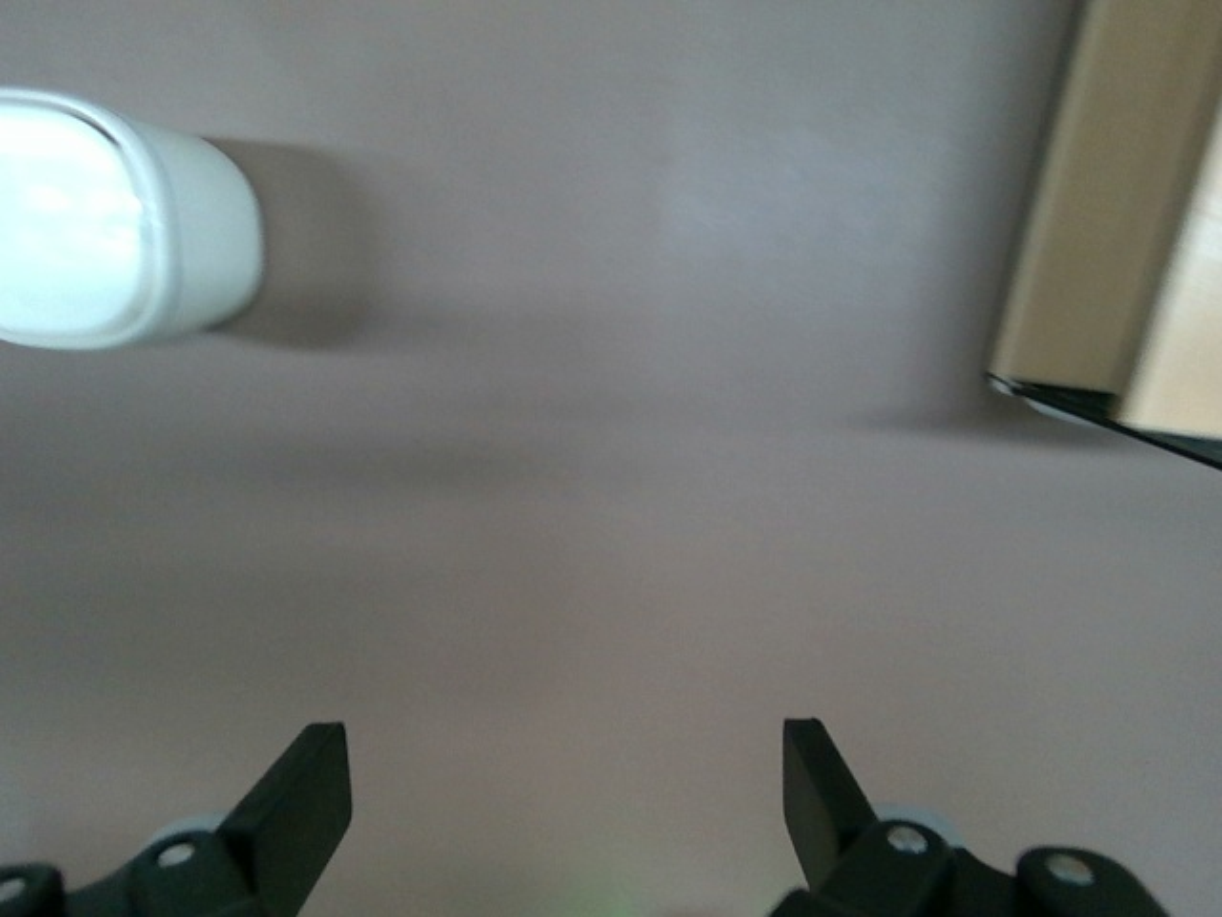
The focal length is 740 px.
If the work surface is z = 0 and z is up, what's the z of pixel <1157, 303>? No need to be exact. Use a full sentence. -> Pixel <1157, 303> is 146mm above the work surface.
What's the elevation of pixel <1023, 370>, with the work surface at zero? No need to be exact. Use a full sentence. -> Measured up from the work surface, pixel <1023, 370> is at 36mm.
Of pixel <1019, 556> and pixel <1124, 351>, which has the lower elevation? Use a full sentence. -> Of pixel <1019, 556> and pixel <1124, 351>, pixel <1019, 556> is lower.
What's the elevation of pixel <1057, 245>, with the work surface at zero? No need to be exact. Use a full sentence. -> Relative to the work surface, the height of pixel <1057, 245> is 36mm.
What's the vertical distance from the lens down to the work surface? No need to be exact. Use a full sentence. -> The camera is 532mm above the work surface.
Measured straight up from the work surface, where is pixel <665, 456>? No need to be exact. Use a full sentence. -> Measured up from the work surface, pixel <665, 456> is at 0mm.
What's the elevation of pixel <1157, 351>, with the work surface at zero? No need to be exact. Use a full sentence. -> Measured up from the work surface, pixel <1157, 351> is at 151mm.
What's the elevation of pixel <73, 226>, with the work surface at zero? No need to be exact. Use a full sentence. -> Pixel <73, 226> is 136mm above the work surface.
